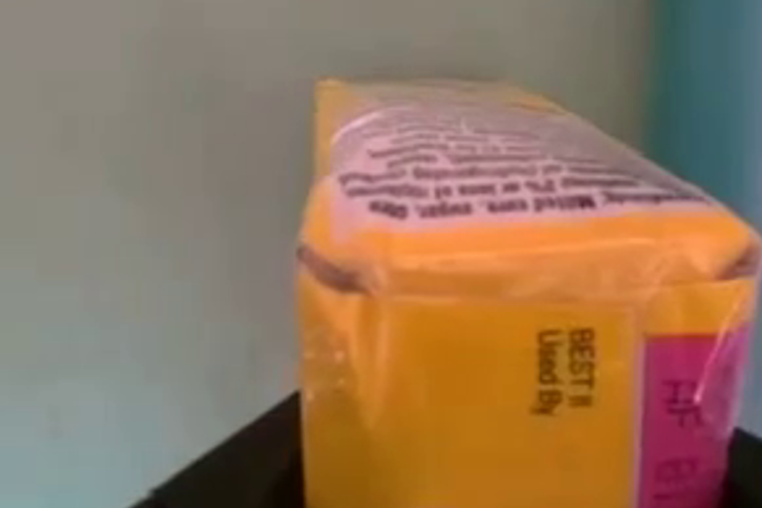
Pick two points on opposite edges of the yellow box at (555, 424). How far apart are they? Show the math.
Real size ≈ 3.8 cm
Endpoints: (302, 419), (731, 428)
Size in pixels = √((731 - 302)² + (428 - 419)²) = 429 px
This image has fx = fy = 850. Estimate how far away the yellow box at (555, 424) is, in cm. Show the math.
Depth = focal length · real size / size in pixels = 850 · 3.8 / 429 = 7.5 cm
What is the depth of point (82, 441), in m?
0.203
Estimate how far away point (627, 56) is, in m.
0.187
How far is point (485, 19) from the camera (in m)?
0.183
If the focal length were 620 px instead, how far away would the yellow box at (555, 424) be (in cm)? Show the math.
Depth = focal length · real size / size in pixels = 620 · 3.8 / 429 = 5.5 cm
